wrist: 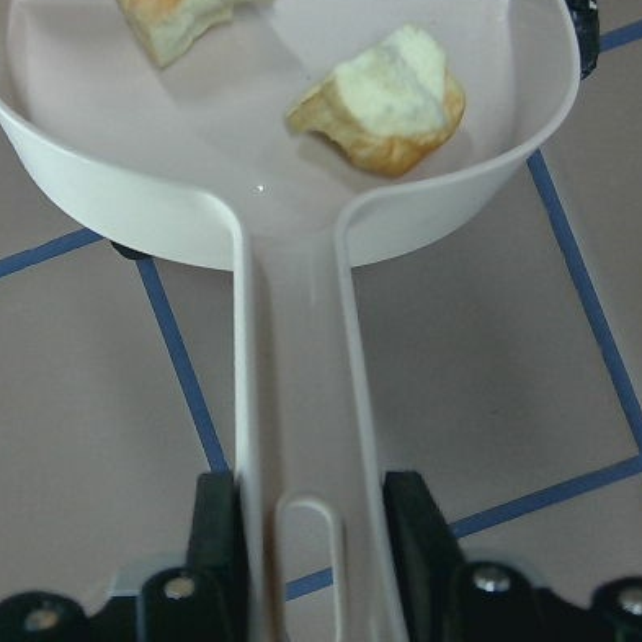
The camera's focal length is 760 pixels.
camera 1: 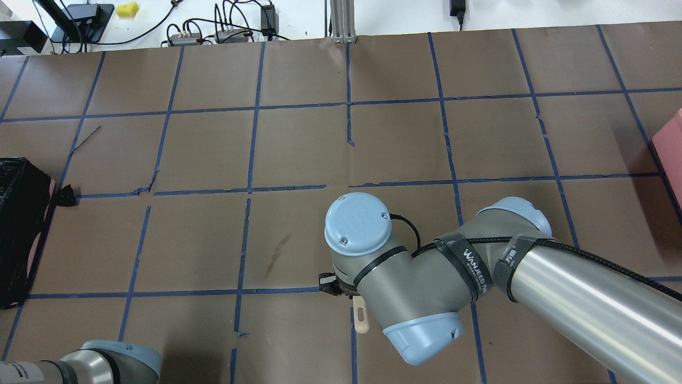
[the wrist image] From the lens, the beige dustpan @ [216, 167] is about 263 millimetres away.
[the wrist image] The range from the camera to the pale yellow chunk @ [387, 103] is 258 millimetres.
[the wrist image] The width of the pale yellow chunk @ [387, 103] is 50 millimetres.
